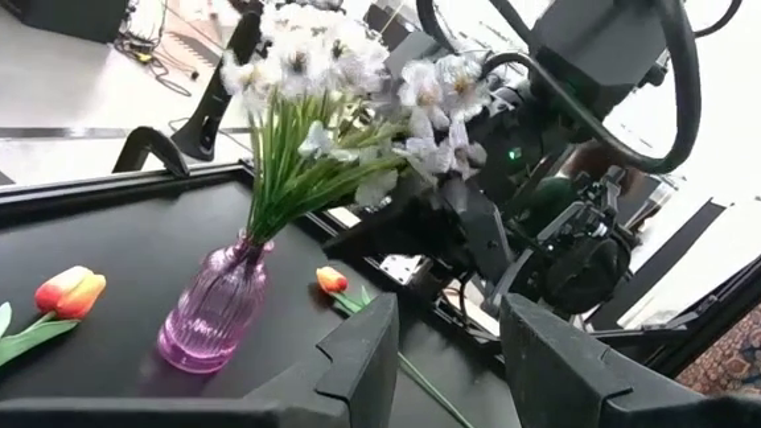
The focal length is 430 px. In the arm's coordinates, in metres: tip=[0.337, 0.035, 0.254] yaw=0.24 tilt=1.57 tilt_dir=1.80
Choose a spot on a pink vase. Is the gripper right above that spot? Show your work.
Pink vase: at (214, 312)
Where the gripper would land: below the image
Offset right in the image ≈ -0.078 m
Offset up in the image ≈ 0.204 m
Image right, in the arm's axes = (cos(yaw), sin(yaw)) = (cos(0.24), sin(0.24)) = (0.971, 0.238)
Image up, in the arm's axes = (-sin(yaw), cos(yaw)) = (-0.238, 0.971)
Move = offset right · image right + offset up · image up = -0.078 · (0.971, 0.238) + 0.204 · (-0.238, 0.971) = (-0.124, 0.180) m
Target = tip + move = (0.337, 0.035) + (-0.124, 0.180) = (0.213, 0.215) m
Length of the move = √((-0.124)² + 0.180²) = 0.219 m
Lined up (within 0.02 m)? 0.219 ≥ 0.02, so no
